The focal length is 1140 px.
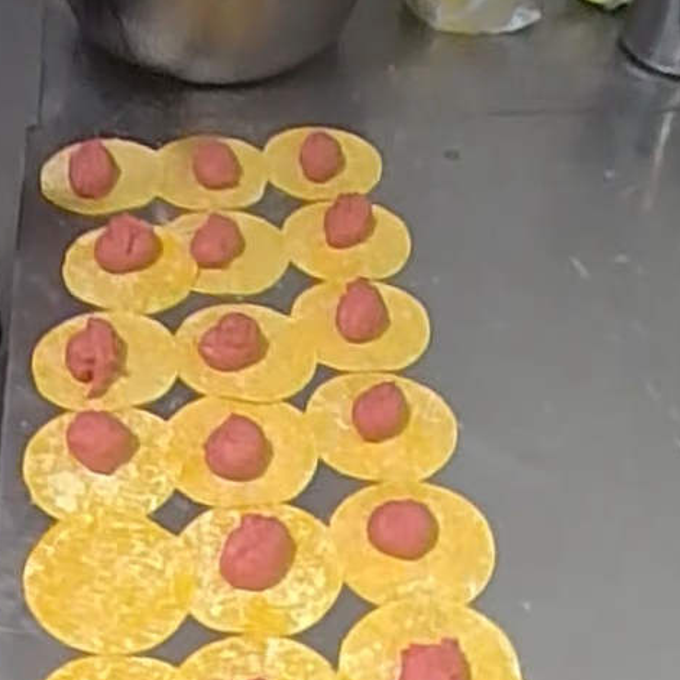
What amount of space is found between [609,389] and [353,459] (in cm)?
18.0

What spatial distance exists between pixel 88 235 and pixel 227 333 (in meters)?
0.138

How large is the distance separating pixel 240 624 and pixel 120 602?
0.062 metres

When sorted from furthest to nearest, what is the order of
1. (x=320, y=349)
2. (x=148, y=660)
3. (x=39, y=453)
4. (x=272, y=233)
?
(x=272, y=233)
(x=320, y=349)
(x=39, y=453)
(x=148, y=660)

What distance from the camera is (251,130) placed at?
2.831ft

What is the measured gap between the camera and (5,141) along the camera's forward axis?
0.953 m

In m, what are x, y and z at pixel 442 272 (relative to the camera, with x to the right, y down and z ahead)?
(0.069, -0.046, 0.787)

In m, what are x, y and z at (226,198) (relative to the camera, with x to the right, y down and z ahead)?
(-0.080, -0.099, 0.796)

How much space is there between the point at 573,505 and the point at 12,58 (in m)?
0.553

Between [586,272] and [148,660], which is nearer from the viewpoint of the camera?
[148,660]

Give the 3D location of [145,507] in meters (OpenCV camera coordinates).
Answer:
(-0.106, 0.091, 0.612)

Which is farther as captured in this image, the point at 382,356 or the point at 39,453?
the point at 382,356

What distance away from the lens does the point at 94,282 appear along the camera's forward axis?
29.01 inches

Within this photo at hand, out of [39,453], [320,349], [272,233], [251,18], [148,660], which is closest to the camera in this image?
[148,660]

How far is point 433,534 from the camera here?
0.614 m

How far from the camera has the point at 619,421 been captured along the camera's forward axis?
699 mm

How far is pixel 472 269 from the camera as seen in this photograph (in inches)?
31.05

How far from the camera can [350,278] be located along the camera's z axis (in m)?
0.744

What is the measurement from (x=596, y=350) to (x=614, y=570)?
17.4 cm

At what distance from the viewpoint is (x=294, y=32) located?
0.907m

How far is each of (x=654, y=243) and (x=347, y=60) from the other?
1.038ft

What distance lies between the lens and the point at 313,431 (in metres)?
0.660

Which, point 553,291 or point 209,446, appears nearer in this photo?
point 209,446
